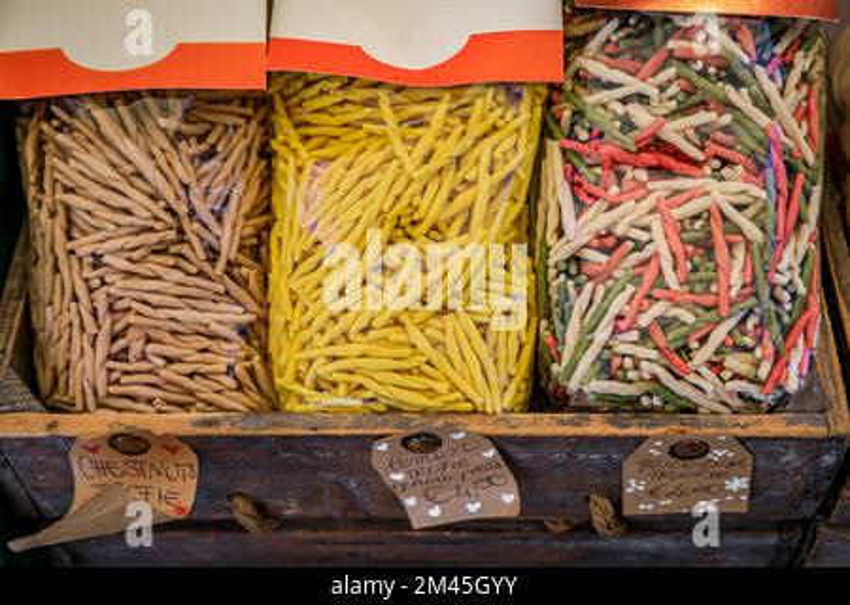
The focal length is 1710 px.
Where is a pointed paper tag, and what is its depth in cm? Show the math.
Pixel: (121, 486)
Edge pixels: (10, 543), (193, 452)
Span in pixels = sqrt((193 - 10)^2 + (543 - 452)^2) = 204 px
Physical span: about 9.6 cm
Depth = focal length * physical span / span in pixels = 1710 * 9.6 / 204 = 80.5 cm
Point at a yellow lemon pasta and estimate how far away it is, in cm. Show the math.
Pixel: (401, 244)
Edge pixels: (397, 86), (405, 411)
Span in pixels = sqrt((405 - 397)^2 + (411 - 86)^2) = 325 px
Physical span: about 14.9 cm
Depth = focal length * physical span / span in pixels = 1710 * 14.9 / 325 = 78.4 cm
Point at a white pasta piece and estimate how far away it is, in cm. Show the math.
Pixel: (601, 337)
Edge pixels: (571, 390), (629, 286)
Span in pixels = sqrt((629 - 571)^2 + (390 - 286)^2) = 119 px
Physical span: about 5.4 cm
Depth = focal length * physical span / span in pixels = 1710 * 5.4 / 119 = 77.6 cm
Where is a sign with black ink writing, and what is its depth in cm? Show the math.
Pixel: (446, 477)
Edge pixels: (373, 458), (518, 496)
Span in pixels = sqrt((518 - 373)^2 + (496 - 458)^2) = 150 px
Physical span: about 6.9 cm
Depth = focal length * physical span / span in pixels = 1710 * 6.9 / 150 = 78.7 cm
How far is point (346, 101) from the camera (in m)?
0.79
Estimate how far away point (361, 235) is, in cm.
78.2
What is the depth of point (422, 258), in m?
0.78
